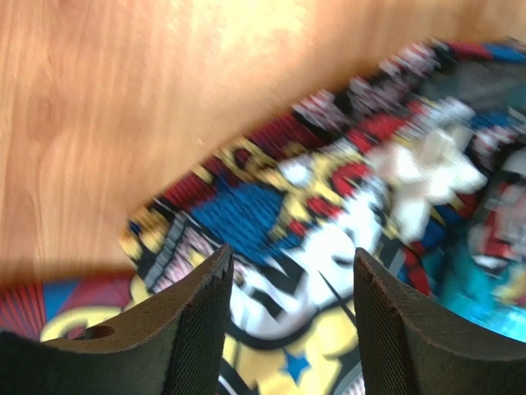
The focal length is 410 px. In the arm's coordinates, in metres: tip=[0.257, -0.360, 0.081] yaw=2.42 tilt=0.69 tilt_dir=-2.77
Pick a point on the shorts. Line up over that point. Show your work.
Shorts: pixel (340, 210)
Spot straight below the gripper: (264, 227)
Error right in the picture ≈ 0.032 m
Error up in the picture ≈ 0.007 m
Picture right, in the arm's axes = (cos(yaw), sin(yaw)) = (cos(2.42), sin(2.42)) = (-0.751, 0.661)
Picture up, in the arm's axes = (-sin(yaw), cos(yaw)) = (-0.661, -0.751)
Move = error right × picture right + error up × picture up = 0.032 × (-0.751, 0.661) + 0.007 × (-0.661, -0.751) = (-0.029, 0.016) m
Target = tip + move = (0.257, -0.360) + (-0.029, 0.016) = (0.228, -0.344) m
Length of the move = √((-0.029)² + 0.016²) = 0.033 m
Lined up to begin with (within 0.02 m)? 0.033 ≥ 0.02, so no
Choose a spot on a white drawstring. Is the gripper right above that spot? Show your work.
White drawstring: pixel (431, 168)
Spot straight below the gripper: (264, 227)
Error right in the picture ≈ 0.070 m
Error up in the picture ≈ 0.026 m
Picture right, in the arm's axes = (cos(yaw), sin(yaw)) = (cos(2.42), sin(2.42)) = (-0.751, 0.661)
Picture up, in the arm's axes = (-sin(yaw), cos(yaw)) = (-0.661, -0.751)
Move = error right × picture right + error up × picture up = 0.070 × (-0.751, 0.661) + 0.026 × (-0.661, -0.751) = (-0.070, 0.027) m
Target = tip + move = (0.257, -0.360) + (-0.070, 0.027) = (0.187, -0.333) m
Length of the move = √((-0.070)² + 0.027²) = 0.075 m
Lined up (within 0.02 m)? 0.075 ≥ 0.02, so no
